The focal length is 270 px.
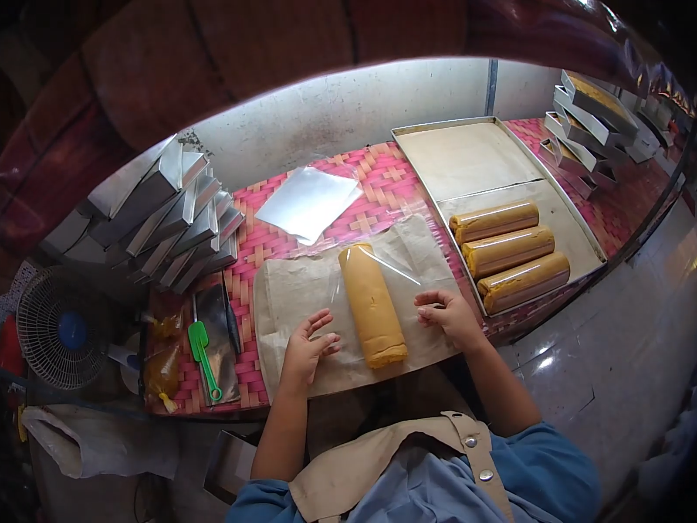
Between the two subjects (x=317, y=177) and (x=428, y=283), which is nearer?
(x=428, y=283)

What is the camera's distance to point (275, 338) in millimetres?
489

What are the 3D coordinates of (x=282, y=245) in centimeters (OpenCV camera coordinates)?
(-15.4, -3.7, 61.8)

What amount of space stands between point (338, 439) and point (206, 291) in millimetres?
487

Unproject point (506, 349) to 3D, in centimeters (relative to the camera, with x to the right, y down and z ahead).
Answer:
(71.3, 38.8, 99.3)

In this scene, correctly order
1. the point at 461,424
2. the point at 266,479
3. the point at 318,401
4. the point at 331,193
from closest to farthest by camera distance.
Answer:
the point at 461,424
the point at 266,479
the point at 318,401
the point at 331,193

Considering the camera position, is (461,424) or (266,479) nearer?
(461,424)

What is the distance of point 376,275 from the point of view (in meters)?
0.480

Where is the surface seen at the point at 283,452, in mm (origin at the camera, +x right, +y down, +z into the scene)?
(-89, 286, 315)

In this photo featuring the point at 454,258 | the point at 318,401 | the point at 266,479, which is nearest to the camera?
the point at 266,479

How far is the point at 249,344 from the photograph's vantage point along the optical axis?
50.3cm

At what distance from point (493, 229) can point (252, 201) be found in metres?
0.627

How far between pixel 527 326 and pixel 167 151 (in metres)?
1.265

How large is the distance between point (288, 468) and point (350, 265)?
0.372m

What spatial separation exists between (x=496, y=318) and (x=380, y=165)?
0.494m

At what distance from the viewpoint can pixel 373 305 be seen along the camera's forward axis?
0.446 m

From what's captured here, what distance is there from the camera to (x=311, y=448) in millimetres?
446

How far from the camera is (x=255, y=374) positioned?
18.45 inches

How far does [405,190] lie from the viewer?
64.8 cm

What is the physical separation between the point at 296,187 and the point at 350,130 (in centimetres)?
25.7

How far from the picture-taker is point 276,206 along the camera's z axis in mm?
688

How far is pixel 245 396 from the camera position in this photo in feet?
1.472
